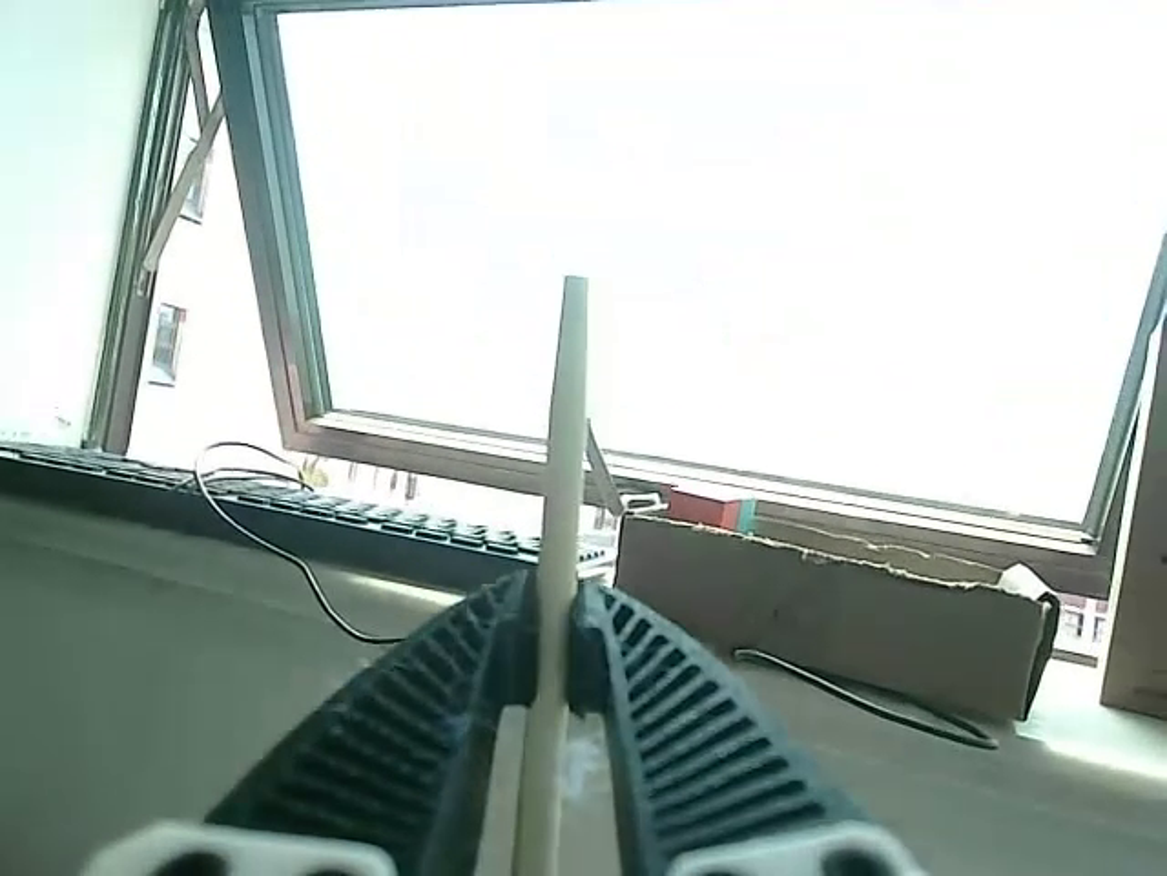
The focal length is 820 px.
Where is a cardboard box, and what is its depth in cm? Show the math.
Location: (821, 603)
Opposite edges: (619, 566), (1043, 668)
Apparent span = √((1043 - 619)² + (668 - 566)²) = 436 px
Actual span ≈ 17.3 cm
Depth = focal length · actual span / apparent span = 820 · 17.3 / 436 = 32.5 cm
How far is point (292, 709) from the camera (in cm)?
45.0
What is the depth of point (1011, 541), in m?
0.641
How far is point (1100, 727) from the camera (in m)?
0.336
